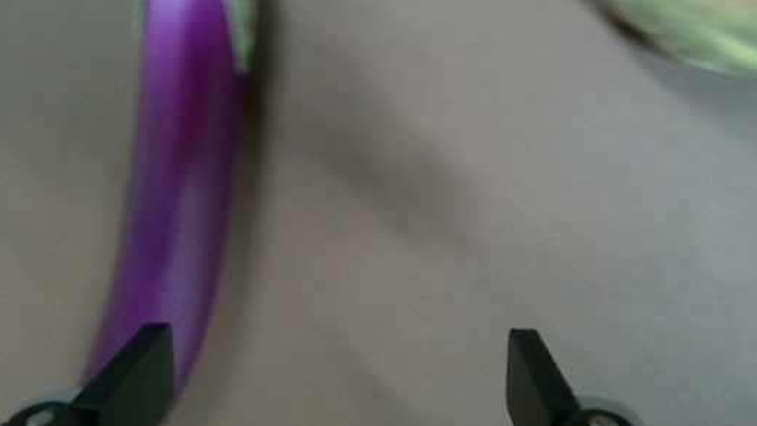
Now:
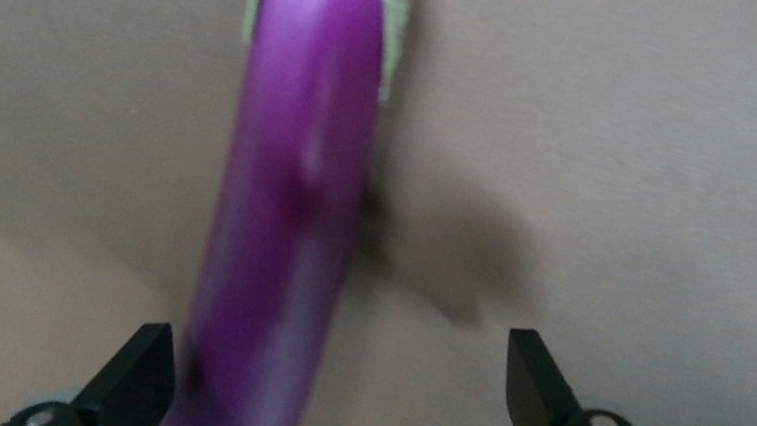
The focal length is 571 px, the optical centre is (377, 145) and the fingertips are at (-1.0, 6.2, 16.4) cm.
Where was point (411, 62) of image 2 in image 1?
[272, 44]
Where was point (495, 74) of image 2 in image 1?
[332, 45]
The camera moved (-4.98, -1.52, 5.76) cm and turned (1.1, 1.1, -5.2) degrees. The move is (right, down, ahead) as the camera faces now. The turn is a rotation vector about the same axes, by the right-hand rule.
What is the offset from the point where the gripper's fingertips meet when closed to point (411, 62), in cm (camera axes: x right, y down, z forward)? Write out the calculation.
In image 1: (272, 44)
Lens distortion: small
Corrected for the turn = (272, 44) rotated by (-1.1, -1.1, 5.2) degrees = (270, 45)
Disparity in x = 270 - 411 = -141 px
Pixels from centre = 270 - 377 = -107 px
Depth = (focal length * move right - pixels from centre * move ahead) / disparity = (571 * (-4.98) - (-107) * 5.76) / (-141) = (-2843.58 - (-616.32)) / (-141) = -2227.26 / (-141) = 15.8 cm
Right of the camera = (x - centre x) * depth / focal length = (411 - 377) * 15.8 / 571 = 0.9 cm
Down from the camera = (y - centre y) * depth / focal length = (62 - 145) * 15.8 / 571 = -2.3 cm
From the fingertips = (right, down, depth) - fingertips = (0.9, -2.3, 15.8) - (-1.0, 6.2, 16.4) = (1.9, -8.5, -0.6) cm
Between the fingers? no
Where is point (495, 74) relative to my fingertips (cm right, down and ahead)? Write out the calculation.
In image 1: (332, 45)
Lens distortion: small
Corrected for the turn = (332, 45) rotated by (-1.1, -1.1, 5.2) degrees = (330, 52)
Disparity in x = 330 - 495 = -165 px
Pixels from centre = 330 - 377 = -47 px
Depth = (focal length * move right - pixels from centre * move ahead) / disparity = (571 * (-4.98) - (-47) * 5.76) / (-165) = (-2843.58 - (-270.72)) / (-165) = -2572.86 / (-165) = 15.6 cm
Right of the camera = (x - centre x) * depth / focal length = (495 - 377) * 15.6 / 571 = 3.2 cm
Down from the camera = (y - centre y) * depth / focal length = (74 - 145) * 15.6 / 571 = -1.9 cm
From the fingertips = (right, down, depth) - fingertips = (3.2, -1.9, 15.6) - (-1.0, 6.2, 16.4) = (4.2, -8.1, -0.8) cm
Between the fingers? no
